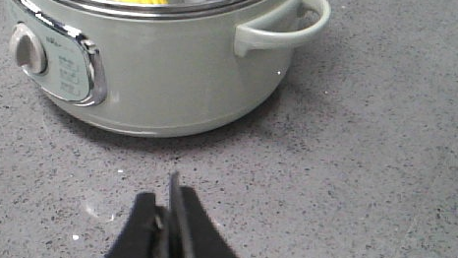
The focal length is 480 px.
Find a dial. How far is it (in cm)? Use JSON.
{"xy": [28, 49], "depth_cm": 35.2}
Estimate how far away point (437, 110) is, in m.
0.432
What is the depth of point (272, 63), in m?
0.366
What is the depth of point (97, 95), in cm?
34.8
